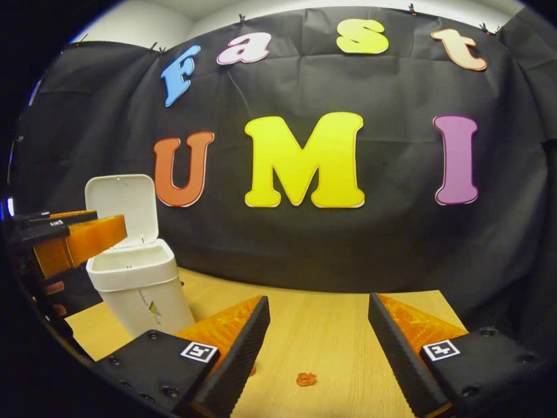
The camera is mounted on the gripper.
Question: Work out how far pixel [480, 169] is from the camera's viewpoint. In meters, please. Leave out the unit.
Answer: 0.407

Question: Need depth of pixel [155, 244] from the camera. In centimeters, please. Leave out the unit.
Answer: 49.1

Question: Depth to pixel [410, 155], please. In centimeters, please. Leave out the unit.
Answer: 48.3

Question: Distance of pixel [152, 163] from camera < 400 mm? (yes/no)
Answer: No

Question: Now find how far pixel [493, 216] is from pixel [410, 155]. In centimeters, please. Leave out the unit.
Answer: 37.2

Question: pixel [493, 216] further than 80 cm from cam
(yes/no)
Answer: No

